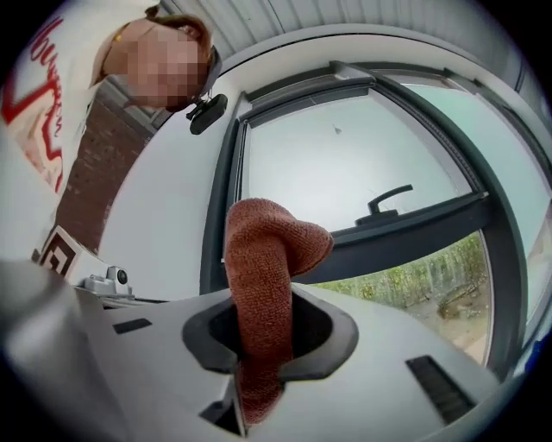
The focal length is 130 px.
The point at <247, 233> has a depth from the camera of 0.071 meters.
The rust-red cloth @ <263, 285> sits 0.064 meters from the camera.
Given the point at <262, 227> and the point at <341, 239>, the farther one from the lens is the point at <341, 239>.
The distance between the lens and the point at <225, 119> is 0.627 meters.
